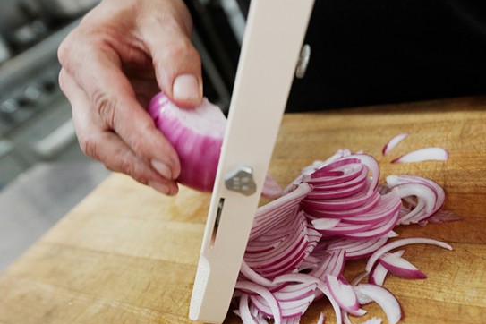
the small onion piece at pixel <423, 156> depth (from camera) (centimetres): 54.5
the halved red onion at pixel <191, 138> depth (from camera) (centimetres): 43.6
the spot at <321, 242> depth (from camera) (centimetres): 49.7
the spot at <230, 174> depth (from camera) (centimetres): 39.0
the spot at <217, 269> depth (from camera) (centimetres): 43.4
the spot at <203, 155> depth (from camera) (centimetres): 43.7
